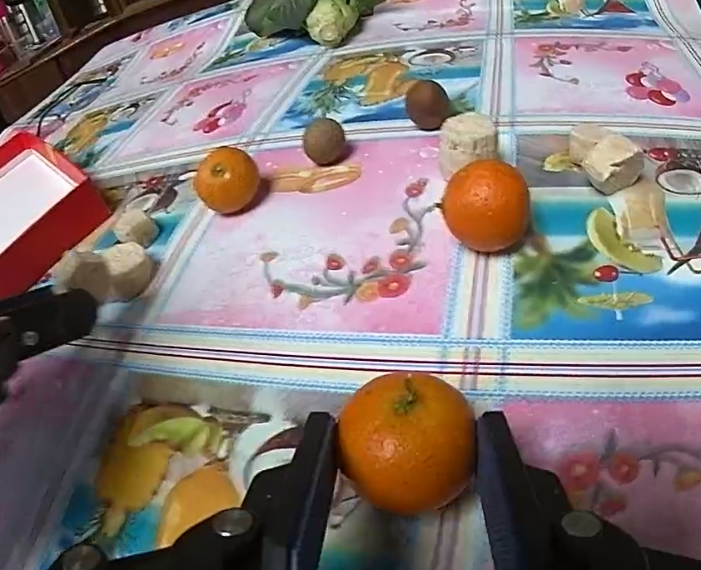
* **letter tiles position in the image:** No letter tiles in view
* **the tablecloth at pixel (658, 351) camera distance (millimeters):** 138
* **estimated 3D distance, the surface at (346, 561) to the surface at (192, 392) (millimeters):** 85
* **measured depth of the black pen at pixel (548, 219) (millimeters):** Not in frame
